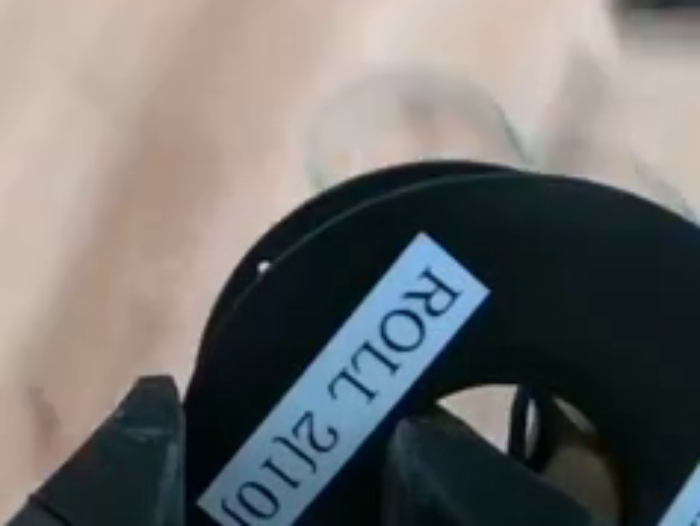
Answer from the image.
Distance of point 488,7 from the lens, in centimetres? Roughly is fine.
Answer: Looks like 44 centimetres.
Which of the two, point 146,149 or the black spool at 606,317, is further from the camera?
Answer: Looks like point 146,149.
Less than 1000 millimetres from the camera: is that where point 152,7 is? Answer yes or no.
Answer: Yes.
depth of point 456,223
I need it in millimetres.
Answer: Point 456,223 sits about 109 millimetres away.
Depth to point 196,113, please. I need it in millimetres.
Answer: Maybe 408 millimetres.
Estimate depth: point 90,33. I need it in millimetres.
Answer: About 412 millimetres.
